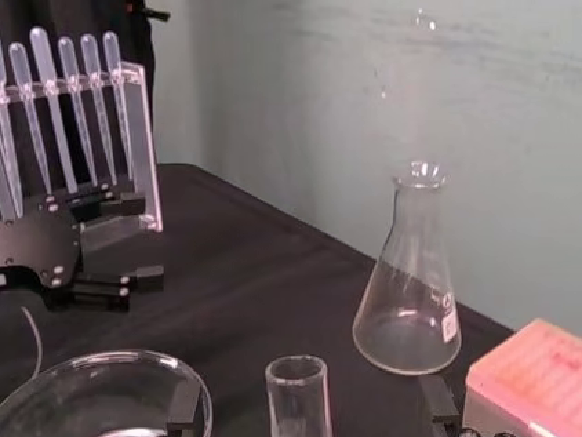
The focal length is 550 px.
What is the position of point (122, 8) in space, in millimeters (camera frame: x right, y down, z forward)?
(-281, -349, 882)

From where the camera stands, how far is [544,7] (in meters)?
0.618

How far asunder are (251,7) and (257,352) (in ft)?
2.614

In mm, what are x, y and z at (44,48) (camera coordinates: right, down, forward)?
(-231, -159, 496)

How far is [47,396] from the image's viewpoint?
0.249m

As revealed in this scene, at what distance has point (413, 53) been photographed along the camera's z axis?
2.566ft

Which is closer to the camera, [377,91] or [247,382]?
[247,382]

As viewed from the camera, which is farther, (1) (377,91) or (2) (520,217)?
(1) (377,91)

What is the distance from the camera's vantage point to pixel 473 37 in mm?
699

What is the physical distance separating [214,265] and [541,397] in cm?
34.0

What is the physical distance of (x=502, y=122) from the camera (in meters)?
0.705

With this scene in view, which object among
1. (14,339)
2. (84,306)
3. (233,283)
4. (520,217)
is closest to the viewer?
(84,306)

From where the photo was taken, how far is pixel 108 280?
1.154 ft

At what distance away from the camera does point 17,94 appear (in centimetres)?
48.6

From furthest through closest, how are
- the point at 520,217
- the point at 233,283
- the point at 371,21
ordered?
1. the point at 371,21
2. the point at 520,217
3. the point at 233,283

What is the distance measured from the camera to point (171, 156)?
1543 millimetres

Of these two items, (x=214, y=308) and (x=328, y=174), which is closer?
(x=214, y=308)

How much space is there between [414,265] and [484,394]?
0.099m

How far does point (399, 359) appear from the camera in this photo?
0.413 metres

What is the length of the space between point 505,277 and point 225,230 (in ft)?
1.356

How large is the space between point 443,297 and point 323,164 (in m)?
0.643

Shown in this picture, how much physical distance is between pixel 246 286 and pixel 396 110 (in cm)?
43.7

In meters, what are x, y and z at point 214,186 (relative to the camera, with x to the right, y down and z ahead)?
(-0.106, -0.044, 0.744)
